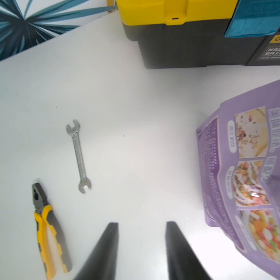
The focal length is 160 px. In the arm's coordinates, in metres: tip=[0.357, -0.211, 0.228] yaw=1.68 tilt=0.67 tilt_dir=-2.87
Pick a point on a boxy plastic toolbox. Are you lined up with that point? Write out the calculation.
Boxy plastic toolbox: pixel (184, 36)
Where the gripper would land if lowered vertically: (155, 190)
Error right in the image: about 0.051 m
Error up in the image: about 0.220 m
Image right, in the arm's axes = (cos(yaw), sin(yaw)) = (cos(1.68), sin(1.68)) = (-0.109, 0.994)
Image up, in the arm's axes = (-sin(yaw), cos(yaw)) = (-0.994, -0.109)
Move = error right * image right + error up * image up = 0.051 * (-0.109, 0.994) + 0.220 * (-0.994, -0.109) = (-0.224, 0.027) m
Target = tip + move = (0.357, -0.211) + (-0.224, 0.027) = (0.133, -0.184) m
Length of the move = sqrt((-0.224)^2 + 0.027^2) = 0.226 m
Lined up (within 0.02 m)? 0.226 >= 0.02, so no
